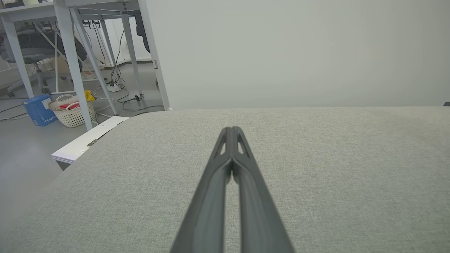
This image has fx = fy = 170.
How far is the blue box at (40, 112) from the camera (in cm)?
128.3
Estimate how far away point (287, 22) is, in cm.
55.8
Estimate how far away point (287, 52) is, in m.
0.60
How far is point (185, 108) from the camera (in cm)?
78.4
